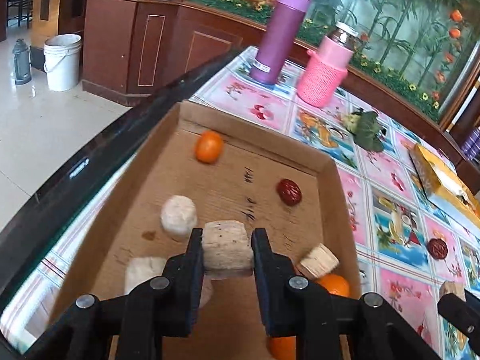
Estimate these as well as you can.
<question>Which one is physically more compact, the orange at column 209, row 147 or the purple tumbler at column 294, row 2?</question>
<answer>The orange</answer>
<question>With the orange at column 209, row 147 as the fixed target, is the white chunk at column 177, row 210 moved down or up in the image?</question>
<answer>Up</answer>
<question>Determine if the purple tumbler sits right or left of the white chunk in the picture.</question>
<answer>Right</answer>
<question>Using the purple tumbler as the anchor, say whether the orange at column 209, row 147 is right or left of it in the image.</question>
<answer>Left</answer>
